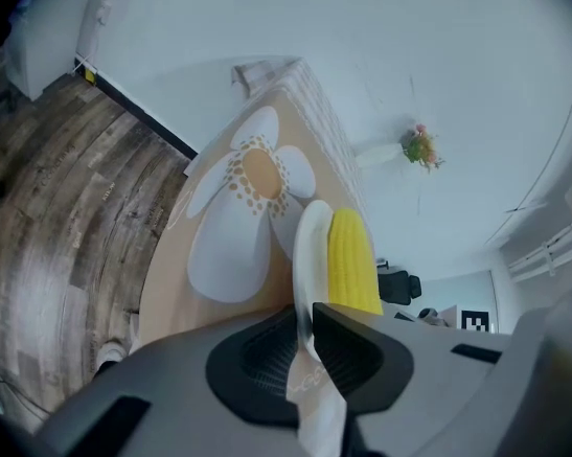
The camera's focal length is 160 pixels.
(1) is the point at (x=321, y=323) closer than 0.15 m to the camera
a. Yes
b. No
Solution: a
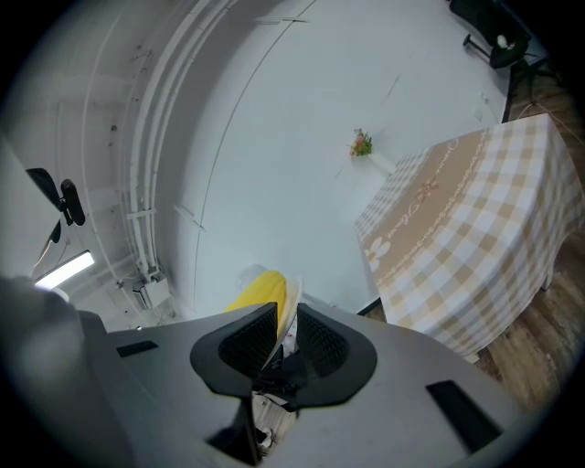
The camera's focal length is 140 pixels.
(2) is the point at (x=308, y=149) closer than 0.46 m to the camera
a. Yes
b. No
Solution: b
